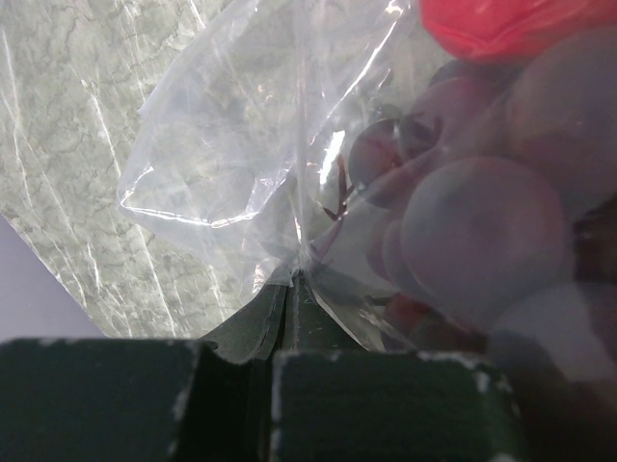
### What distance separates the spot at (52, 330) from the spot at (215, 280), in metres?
0.170 meters.

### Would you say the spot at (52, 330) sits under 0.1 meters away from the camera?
No.

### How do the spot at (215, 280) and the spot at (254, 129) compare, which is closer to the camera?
The spot at (254, 129).

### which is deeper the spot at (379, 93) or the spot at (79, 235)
The spot at (79, 235).

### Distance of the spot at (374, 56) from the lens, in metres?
0.096 meters.

